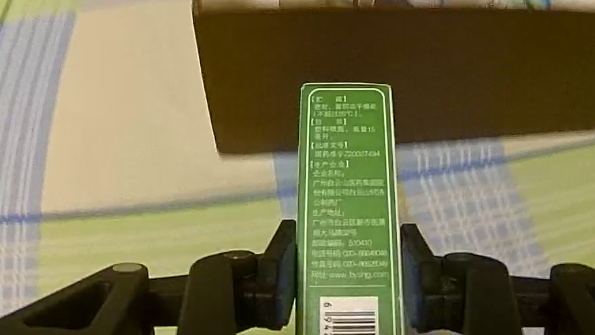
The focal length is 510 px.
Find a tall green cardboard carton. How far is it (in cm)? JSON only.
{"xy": [350, 222], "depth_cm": 14.1}
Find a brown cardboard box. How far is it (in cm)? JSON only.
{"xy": [466, 79], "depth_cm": 26.5}
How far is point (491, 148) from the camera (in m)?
0.322
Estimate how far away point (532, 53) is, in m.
0.254
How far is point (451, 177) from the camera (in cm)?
30.8
